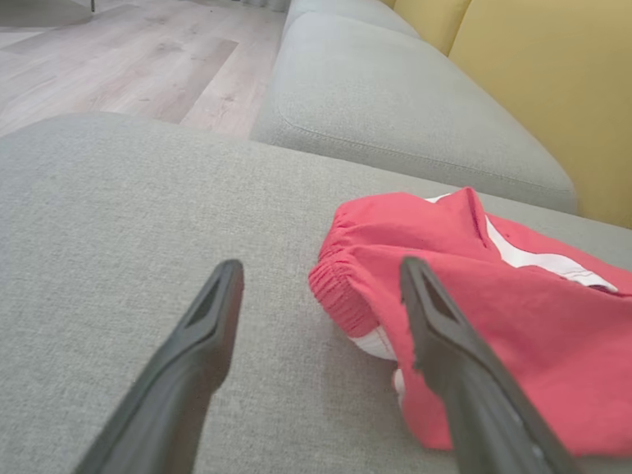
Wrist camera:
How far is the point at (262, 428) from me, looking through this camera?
7.3in
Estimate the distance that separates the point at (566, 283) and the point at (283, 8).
146.5in
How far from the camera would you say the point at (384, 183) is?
16.2in
